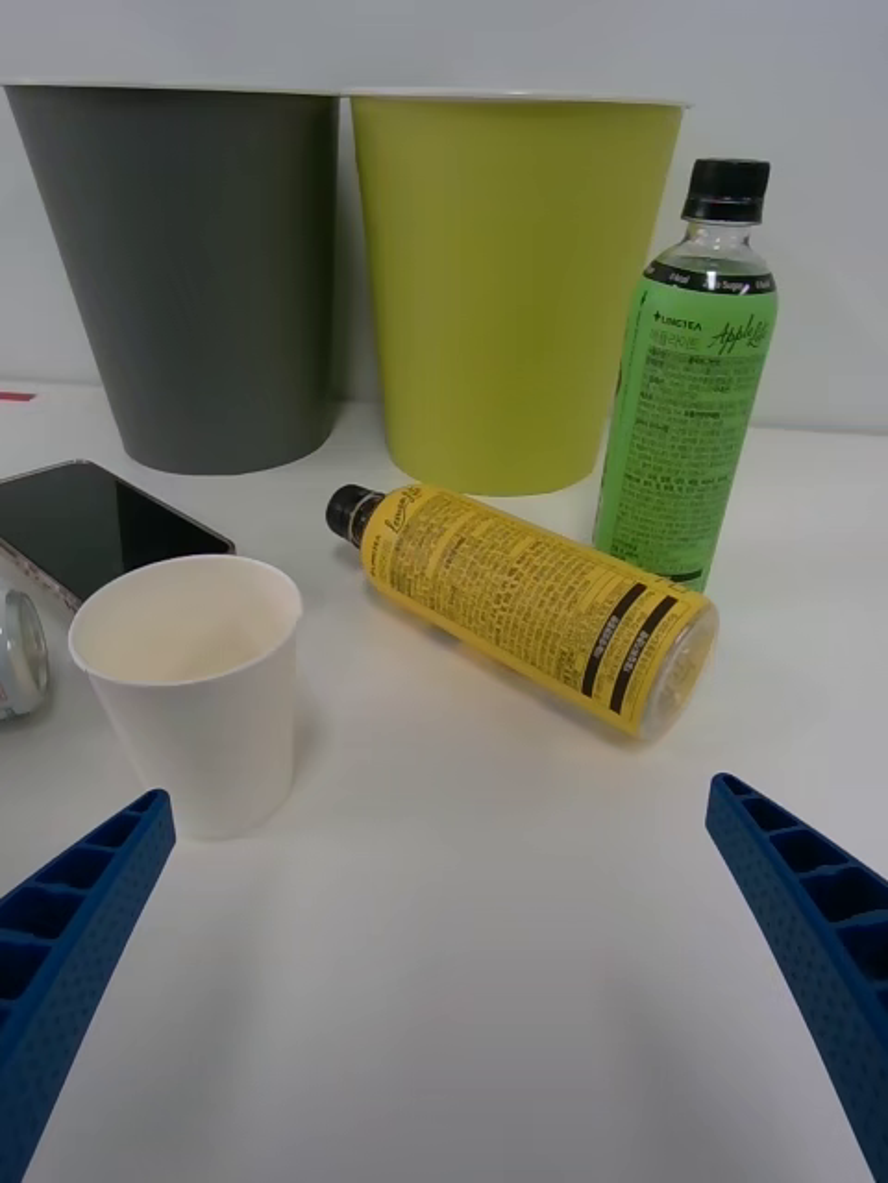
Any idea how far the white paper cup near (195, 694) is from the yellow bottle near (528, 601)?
0.139 metres
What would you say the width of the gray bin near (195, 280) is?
0.167 metres
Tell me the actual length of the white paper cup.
0.100 metres
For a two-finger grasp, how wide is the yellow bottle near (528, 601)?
0.062 metres
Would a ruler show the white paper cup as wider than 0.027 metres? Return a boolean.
true
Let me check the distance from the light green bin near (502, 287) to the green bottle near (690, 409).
0.153 metres
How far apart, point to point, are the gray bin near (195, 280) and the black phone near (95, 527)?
0.163 metres
